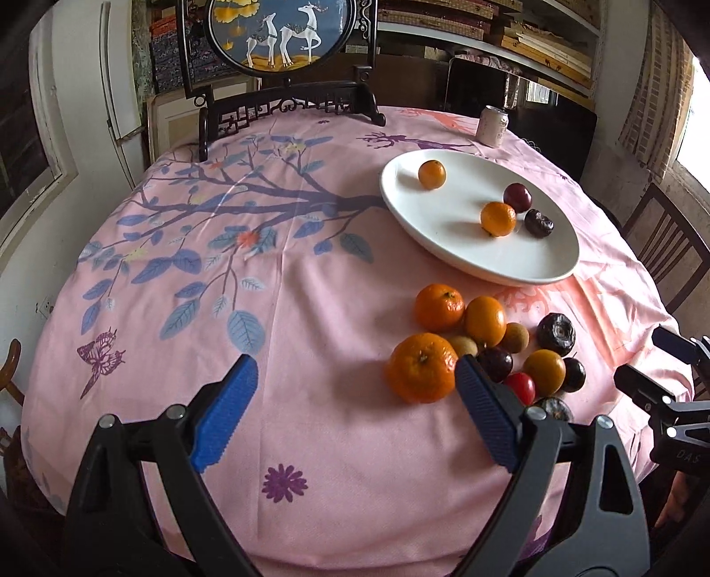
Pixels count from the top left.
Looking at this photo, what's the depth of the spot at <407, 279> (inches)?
roughly 9.2 in
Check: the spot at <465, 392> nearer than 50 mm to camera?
no
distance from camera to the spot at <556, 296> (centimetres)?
roughly 23.0 cm
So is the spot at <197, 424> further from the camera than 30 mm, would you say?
yes
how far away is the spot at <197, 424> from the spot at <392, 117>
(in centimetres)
roughly 68.4 cm
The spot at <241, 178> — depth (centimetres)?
roughly 34.5 cm
